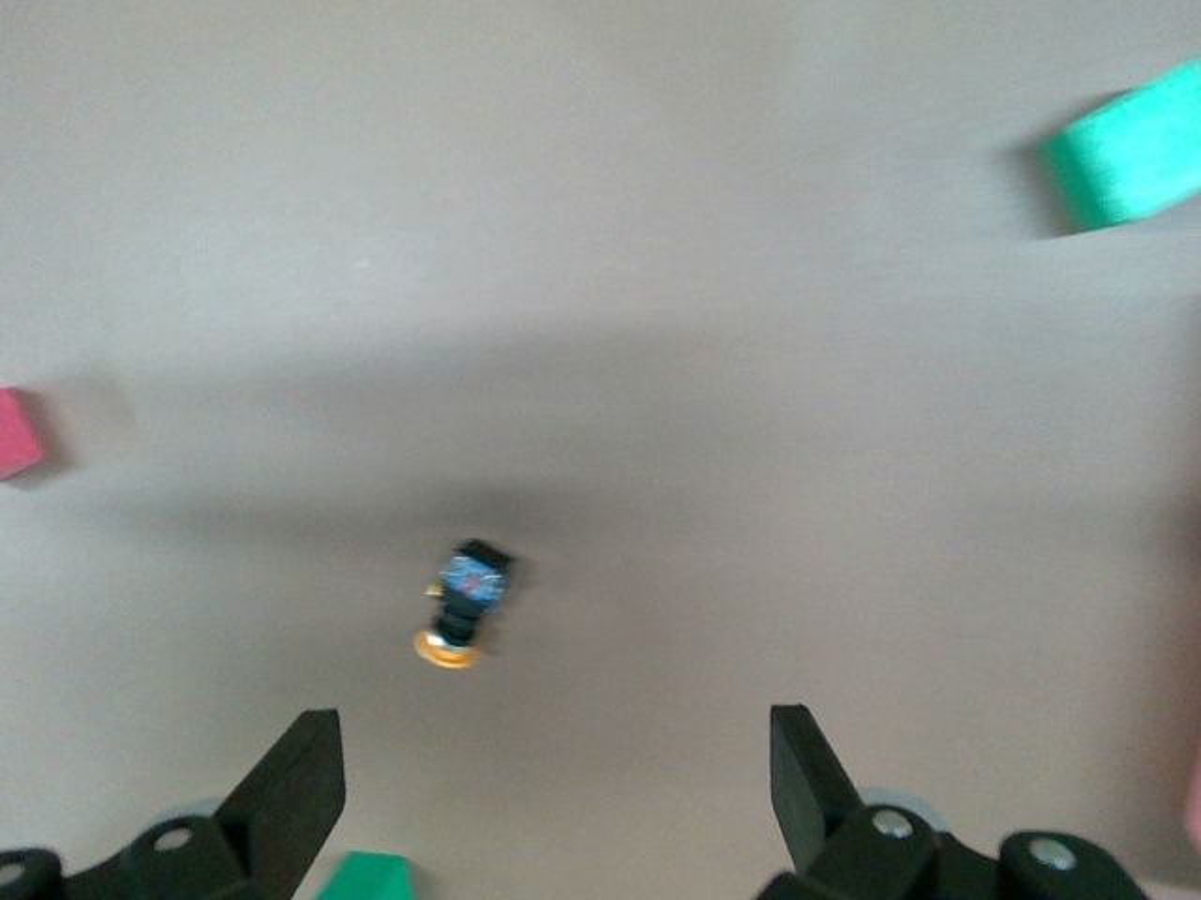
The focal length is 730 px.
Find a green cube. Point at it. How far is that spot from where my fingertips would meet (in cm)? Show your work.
Where the fingertips would meet: at (556, 717), depth ≈ 16.4 cm
Green cube: at (1123, 160), depth ≈ 30.4 cm
Forward = object depth - fingertip depth = 30.4 - 16.4 = 14.0 cm
Right of the fingertips ≈ 23.0 cm
Down from the fingertips ≈ -18.4 cm
Distance = sqrt(forward^2 + right^2 + down^2) = sqrt(14.0^2 + 23.0^2 + (-18.4)^2) = 32.6 cm
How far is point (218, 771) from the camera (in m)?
0.59
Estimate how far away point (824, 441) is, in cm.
41.0
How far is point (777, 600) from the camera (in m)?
0.44
